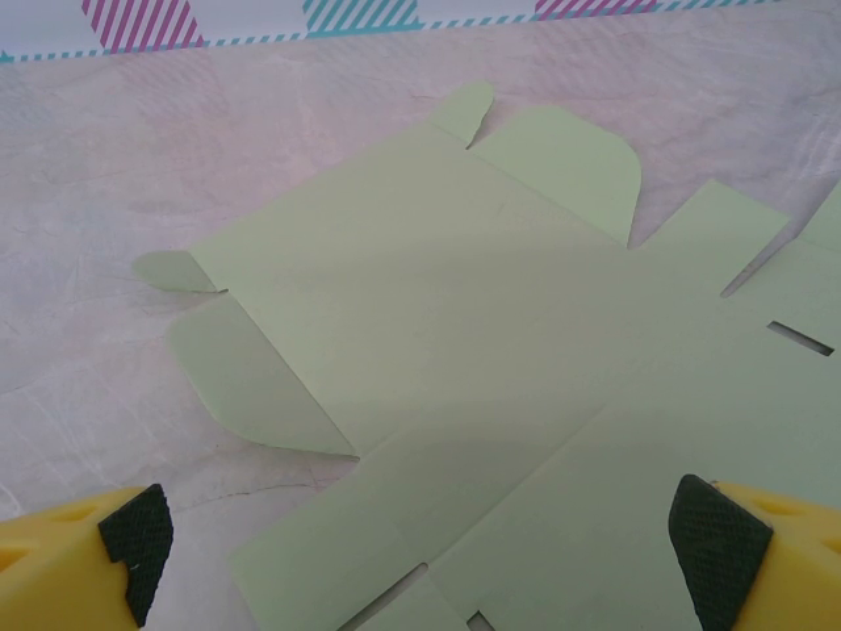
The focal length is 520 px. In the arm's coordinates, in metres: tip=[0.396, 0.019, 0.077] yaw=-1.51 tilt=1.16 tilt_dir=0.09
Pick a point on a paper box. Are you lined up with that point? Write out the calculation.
Paper box: pixel (447, 329)
Spot straight below the gripper: (441, 595)
Gap right in the picture ≈ 0.007 m
Gap up in the picture ≈ 0.093 m
Picture right, in the arm's axes = (cos(yaw), sin(yaw)) = (cos(-1.51), sin(-1.51)) = (0.061, -0.998)
Picture up, in the arm's axes = (-sin(yaw), cos(yaw)) = (0.998, 0.061)
Move = gap right · picture right + gap up · picture up = 0.007 · (0.061, -0.998) + 0.093 · (0.998, 0.061) = (0.093, -0.001) m
Goal = tip + move = (0.396, 0.019) + (0.093, -0.001) = (0.489, 0.018) m
Distance to move = √(0.093² + (-0.001)²) = 0.093 m
Lined up (within 0.02 m)? 0.093 ≥ 0.02, so no
